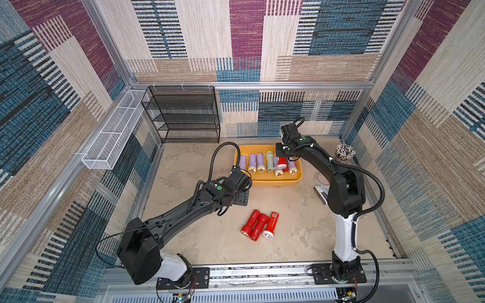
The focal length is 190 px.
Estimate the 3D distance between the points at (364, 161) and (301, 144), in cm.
58.7
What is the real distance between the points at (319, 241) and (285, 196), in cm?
24.5
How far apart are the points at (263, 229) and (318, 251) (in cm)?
24.5
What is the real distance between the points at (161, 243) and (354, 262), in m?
0.620
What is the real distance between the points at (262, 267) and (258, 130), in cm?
76.6
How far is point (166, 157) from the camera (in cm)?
113.9
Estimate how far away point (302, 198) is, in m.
0.965
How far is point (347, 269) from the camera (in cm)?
64.8
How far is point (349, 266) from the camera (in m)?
0.647
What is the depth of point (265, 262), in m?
0.787
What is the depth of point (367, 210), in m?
0.532
